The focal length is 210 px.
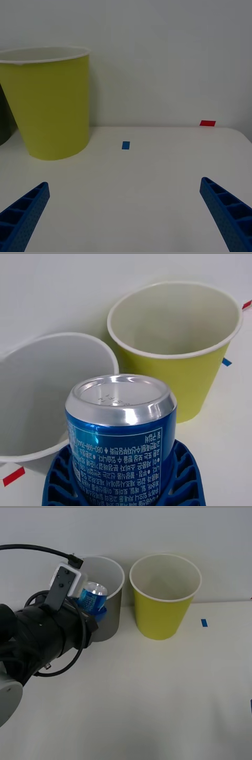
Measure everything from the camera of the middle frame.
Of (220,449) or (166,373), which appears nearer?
(166,373)

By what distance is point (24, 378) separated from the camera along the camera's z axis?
34.7 cm

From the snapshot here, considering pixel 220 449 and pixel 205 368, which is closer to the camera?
pixel 205 368

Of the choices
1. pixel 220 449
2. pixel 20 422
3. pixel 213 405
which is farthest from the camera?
pixel 213 405

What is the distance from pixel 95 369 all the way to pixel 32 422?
0.152 metres

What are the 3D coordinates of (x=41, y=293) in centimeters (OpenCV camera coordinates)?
(-12.7, -13.0, 30.6)

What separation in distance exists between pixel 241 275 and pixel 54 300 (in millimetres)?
476

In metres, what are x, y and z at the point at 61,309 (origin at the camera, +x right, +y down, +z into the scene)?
(-0.107, -0.116, 0.335)

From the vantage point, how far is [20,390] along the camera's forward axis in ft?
1.140

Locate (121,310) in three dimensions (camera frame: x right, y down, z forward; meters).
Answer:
(-0.008, -0.124, 0.367)

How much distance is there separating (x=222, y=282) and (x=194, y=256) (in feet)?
0.423

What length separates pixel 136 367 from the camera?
321 mm

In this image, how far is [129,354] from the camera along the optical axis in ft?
0.988

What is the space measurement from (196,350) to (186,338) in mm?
33

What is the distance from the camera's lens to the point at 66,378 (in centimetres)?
38.5

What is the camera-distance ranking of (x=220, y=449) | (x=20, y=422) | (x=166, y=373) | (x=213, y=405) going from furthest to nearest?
(x=213, y=405), (x=220, y=449), (x=20, y=422), (x=166, y=373)

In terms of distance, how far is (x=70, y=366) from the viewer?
37.0cm

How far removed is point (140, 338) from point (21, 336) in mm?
221

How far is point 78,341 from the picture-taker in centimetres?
34.4

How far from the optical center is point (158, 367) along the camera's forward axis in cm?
29.0

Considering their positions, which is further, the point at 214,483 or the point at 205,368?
the point at 214,483

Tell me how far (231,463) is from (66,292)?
422 millimetres

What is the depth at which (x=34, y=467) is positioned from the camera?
0.807 feet
